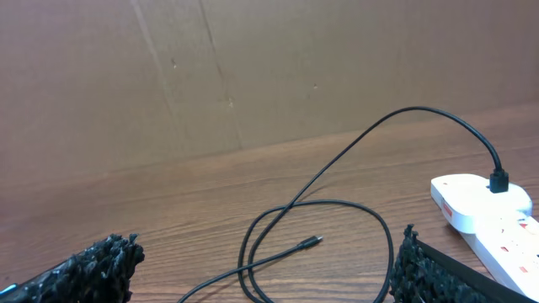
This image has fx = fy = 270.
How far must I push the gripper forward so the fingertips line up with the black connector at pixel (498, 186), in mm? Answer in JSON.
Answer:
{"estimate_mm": 153}
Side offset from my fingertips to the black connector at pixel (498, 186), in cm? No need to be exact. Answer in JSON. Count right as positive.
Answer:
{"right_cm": 22}
